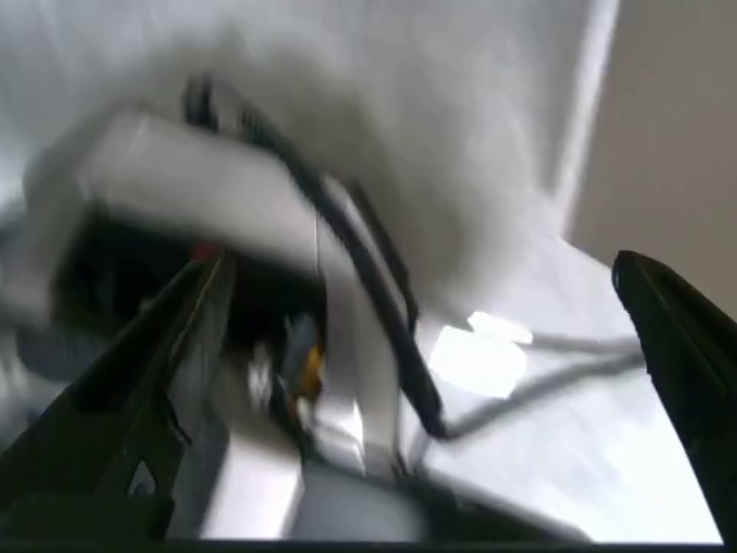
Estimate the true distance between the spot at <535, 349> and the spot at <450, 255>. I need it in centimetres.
19.0 centimetres
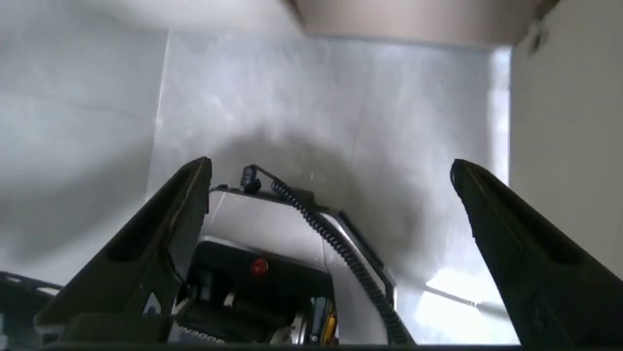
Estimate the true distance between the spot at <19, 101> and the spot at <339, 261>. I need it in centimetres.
64.4 centimetres
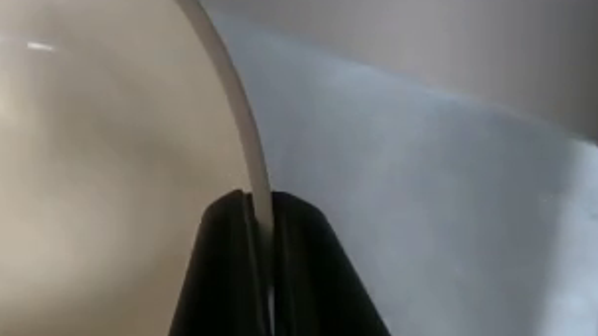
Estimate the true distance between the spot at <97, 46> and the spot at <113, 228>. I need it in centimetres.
5.1 centimetres
